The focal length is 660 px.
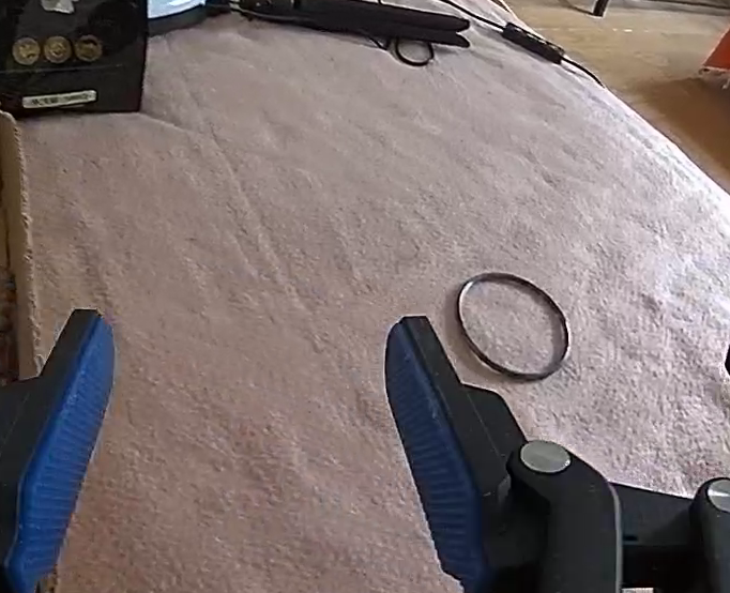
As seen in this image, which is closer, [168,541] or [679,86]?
[168,541]

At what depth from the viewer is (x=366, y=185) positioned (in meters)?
0.410

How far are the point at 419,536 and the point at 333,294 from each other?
0.134m

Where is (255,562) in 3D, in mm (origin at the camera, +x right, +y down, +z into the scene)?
(-37, 103, 238)

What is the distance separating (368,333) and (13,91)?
10.09 inches

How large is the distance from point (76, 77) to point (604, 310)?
355mm

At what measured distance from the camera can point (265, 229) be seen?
14.17 inches

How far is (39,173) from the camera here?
340 mm

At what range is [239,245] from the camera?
1.135ft

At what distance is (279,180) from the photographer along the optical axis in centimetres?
39.3

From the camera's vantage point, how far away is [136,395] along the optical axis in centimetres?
26.9

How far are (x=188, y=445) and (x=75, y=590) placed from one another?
0.255 ft

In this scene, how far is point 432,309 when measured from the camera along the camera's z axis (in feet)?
1.152

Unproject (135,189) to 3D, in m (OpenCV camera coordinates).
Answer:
(-0.128, -0.058, 0.352)

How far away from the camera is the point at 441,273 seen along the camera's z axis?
37.2cm

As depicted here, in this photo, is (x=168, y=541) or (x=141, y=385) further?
(x=141, y=385)

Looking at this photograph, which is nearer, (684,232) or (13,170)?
(13,170)

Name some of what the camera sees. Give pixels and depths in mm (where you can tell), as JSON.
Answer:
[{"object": "pink blanket", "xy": [297, 236], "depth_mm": 363}, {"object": "thin metal bangle", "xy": [513, 339]}]
